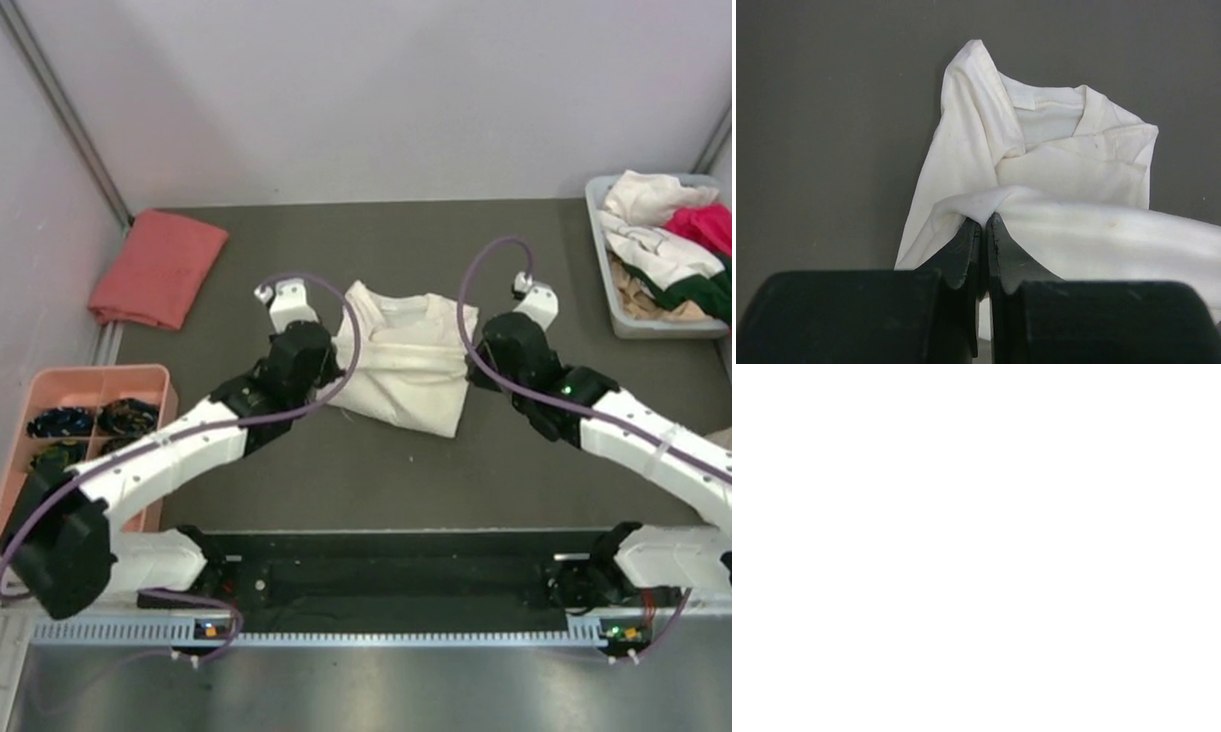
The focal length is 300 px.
* **camera-nearest of point (859, 33) and point (1092, 249):** point (1092, 249)
* **camera-to-point (1069, 230) distance:** 169 mm
* **proximity winner point (1113, 219) vs point (796, 167):** point (1113, 219)
* **nearest pick (point (794, 228), point (1003, 40)):** point (794, 228)
* **line length point (1003, 40) to point (796, 167):** 250 mm
